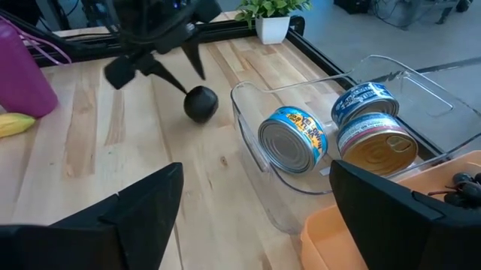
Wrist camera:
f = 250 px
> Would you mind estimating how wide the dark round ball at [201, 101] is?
0.053 meters.
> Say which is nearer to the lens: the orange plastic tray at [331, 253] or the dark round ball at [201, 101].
The orange plastic tray.
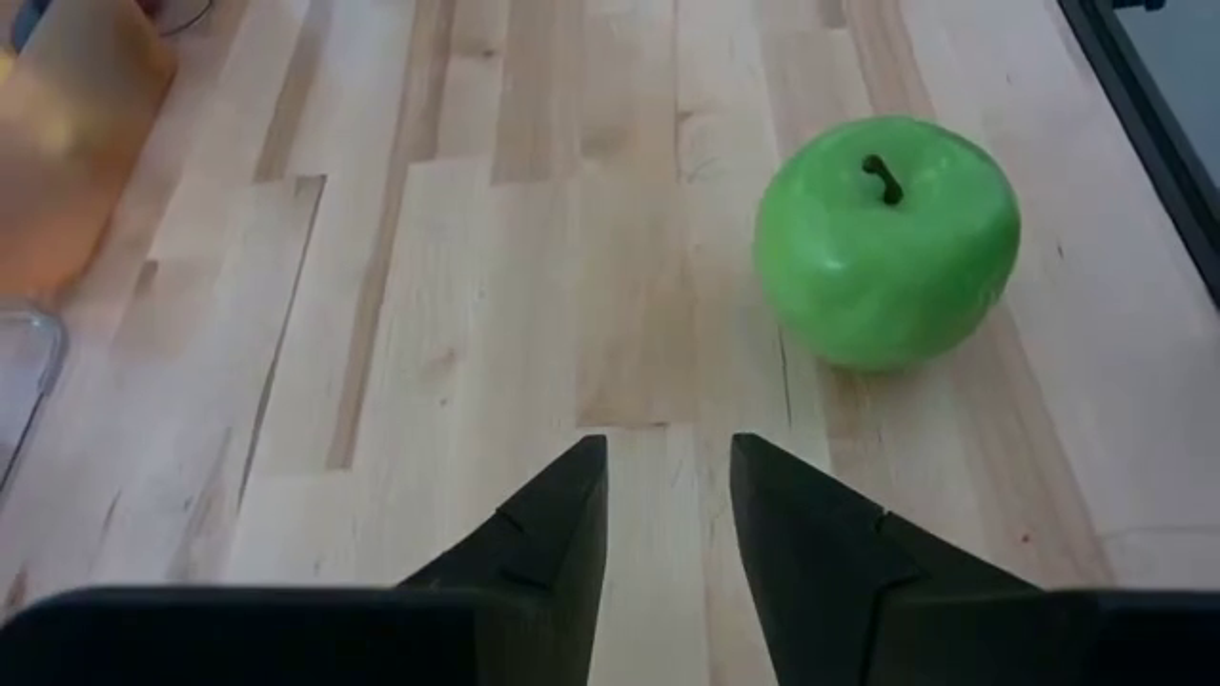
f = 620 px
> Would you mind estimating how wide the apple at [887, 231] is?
0.074 meters.
